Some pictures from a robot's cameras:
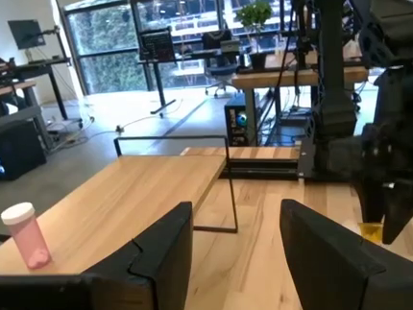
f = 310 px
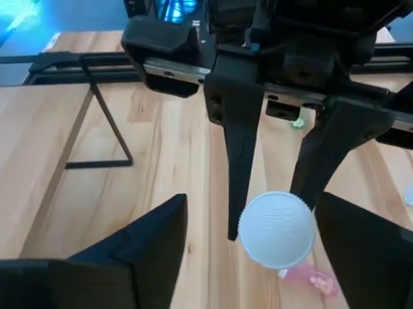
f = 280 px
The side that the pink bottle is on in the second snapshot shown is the right.
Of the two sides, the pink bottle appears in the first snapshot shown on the left.
